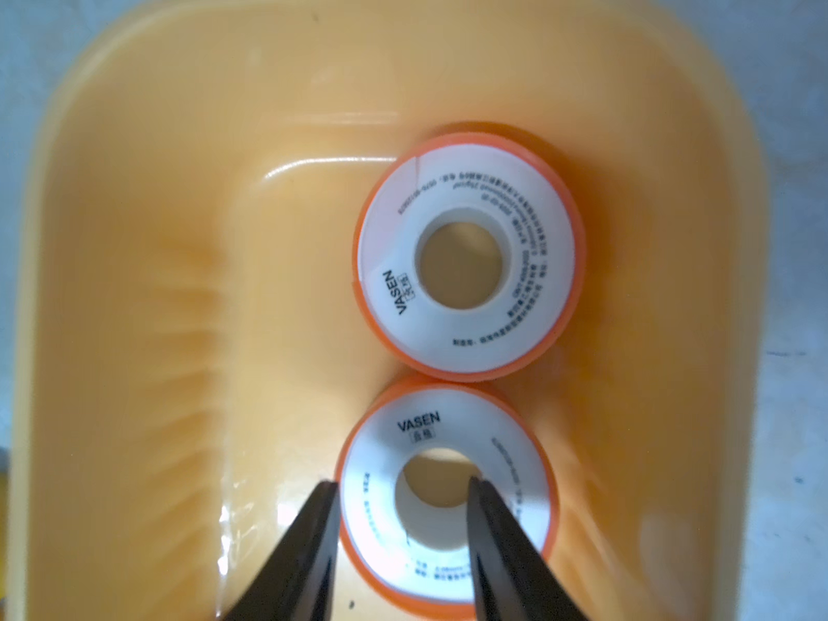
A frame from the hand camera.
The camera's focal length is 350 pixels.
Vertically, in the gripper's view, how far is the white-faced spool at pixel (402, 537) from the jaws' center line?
Down: 0.02 m.
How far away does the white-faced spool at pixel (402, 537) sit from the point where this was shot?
Approximately 0.11 m.
